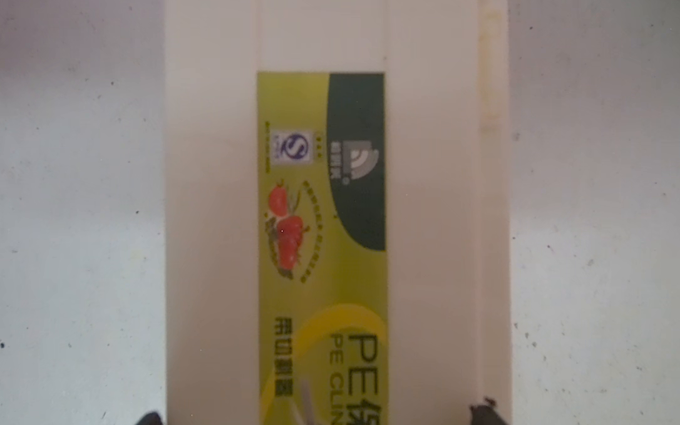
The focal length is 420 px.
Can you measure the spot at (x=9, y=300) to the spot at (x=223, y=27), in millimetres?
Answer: 159 millimetres
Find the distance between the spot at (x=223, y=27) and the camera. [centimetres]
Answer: 9.7 centimetres
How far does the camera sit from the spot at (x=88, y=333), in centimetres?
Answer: 18.1 centimetres
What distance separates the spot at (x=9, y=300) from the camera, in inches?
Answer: 7.0 inches
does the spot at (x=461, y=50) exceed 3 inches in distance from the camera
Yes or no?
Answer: yes
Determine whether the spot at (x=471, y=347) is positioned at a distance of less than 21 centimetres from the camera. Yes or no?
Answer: yes
